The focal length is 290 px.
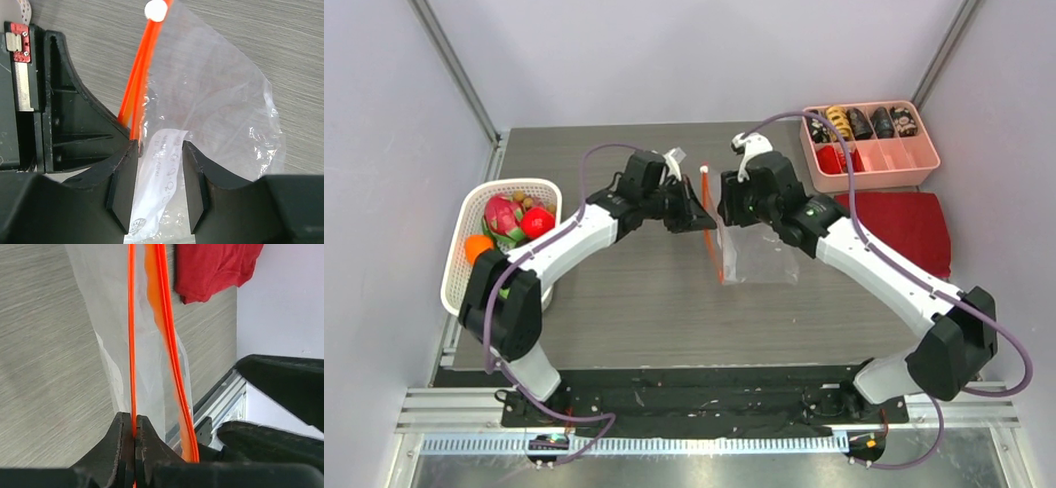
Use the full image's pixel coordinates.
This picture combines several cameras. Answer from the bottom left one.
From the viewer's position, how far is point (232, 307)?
25.07 inches

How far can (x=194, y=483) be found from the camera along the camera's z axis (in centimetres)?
3.3

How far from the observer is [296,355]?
66.2 cm

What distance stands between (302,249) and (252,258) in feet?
0.30

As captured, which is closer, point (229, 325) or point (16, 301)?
point (16, 301)

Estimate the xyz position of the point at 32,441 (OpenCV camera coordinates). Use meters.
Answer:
(-0.134, 0.078, 0.284)

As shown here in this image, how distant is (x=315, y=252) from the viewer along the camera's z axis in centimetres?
56.2

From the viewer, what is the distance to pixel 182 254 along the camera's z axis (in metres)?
0.43

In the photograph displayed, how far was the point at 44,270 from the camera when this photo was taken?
0.883 feet

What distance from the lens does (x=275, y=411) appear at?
2.563 feet

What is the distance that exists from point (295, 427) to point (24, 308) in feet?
2.40

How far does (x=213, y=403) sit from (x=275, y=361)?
496mm

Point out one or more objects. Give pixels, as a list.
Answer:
- zipper [133,316]

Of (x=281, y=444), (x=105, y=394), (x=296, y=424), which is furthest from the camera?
(x=296, y=424)

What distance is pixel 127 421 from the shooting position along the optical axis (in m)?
0.13

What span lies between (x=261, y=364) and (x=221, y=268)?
39.0cm

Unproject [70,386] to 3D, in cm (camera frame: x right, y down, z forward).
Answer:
(-10.2, 2.3, 31.5)

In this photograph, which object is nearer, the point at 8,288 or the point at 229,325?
the point at 8,288
